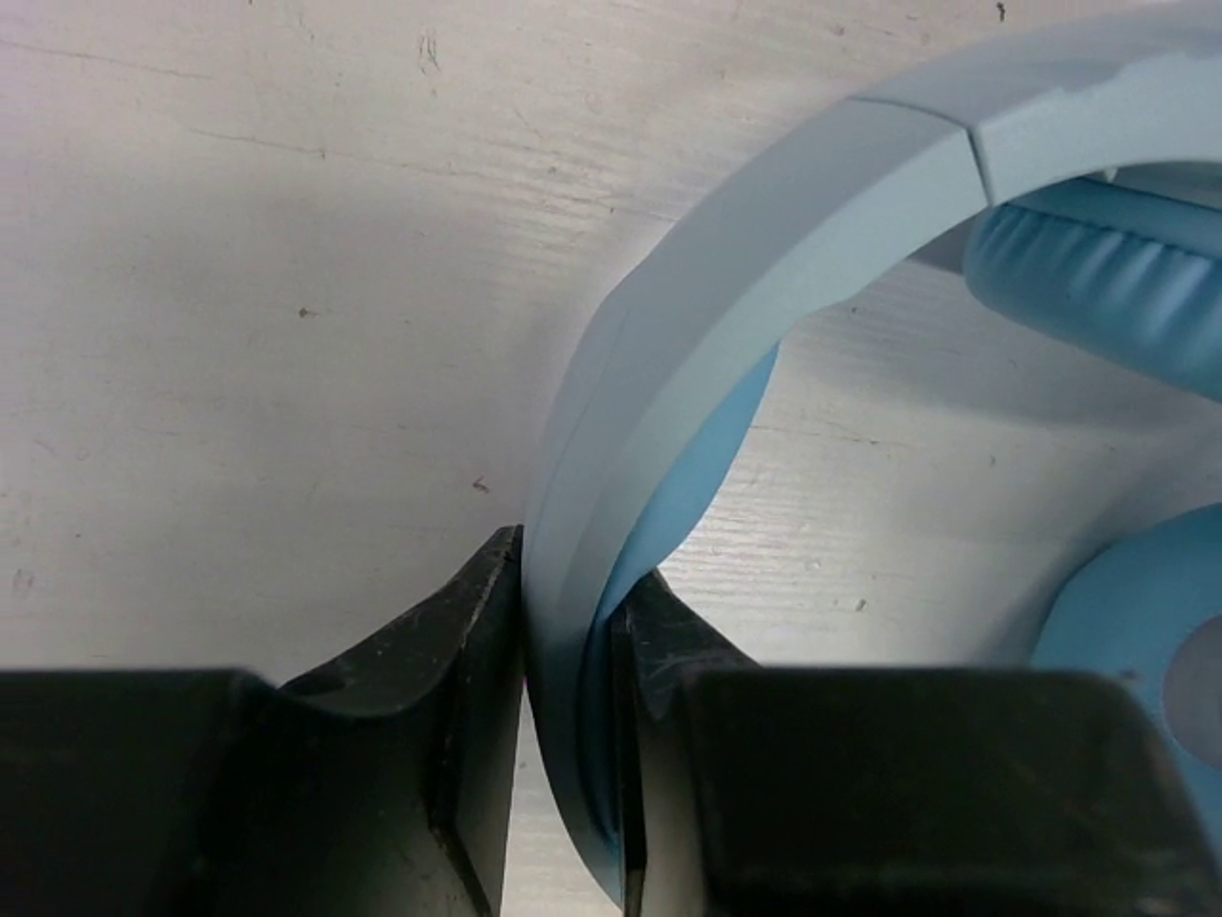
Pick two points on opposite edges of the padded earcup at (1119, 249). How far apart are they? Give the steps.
Real span ≈ 2.4 cm
Edges: (1084, 348), (1139, 194)
Span in pixels = √((1139 - 1084)² + (348 - 194)²) = 164 px
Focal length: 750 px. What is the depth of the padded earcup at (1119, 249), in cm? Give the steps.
Distance = focal length × real span / span in pixels = 750 × 2.4 / 164 = 11.0 cm
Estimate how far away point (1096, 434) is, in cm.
18.0
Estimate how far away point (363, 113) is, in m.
0.13
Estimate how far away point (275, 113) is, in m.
0.13
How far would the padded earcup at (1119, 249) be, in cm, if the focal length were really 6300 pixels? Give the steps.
Distance = focal length × real span / span in pixels = 6300 × 2.4 / 164 = 92.2 cm
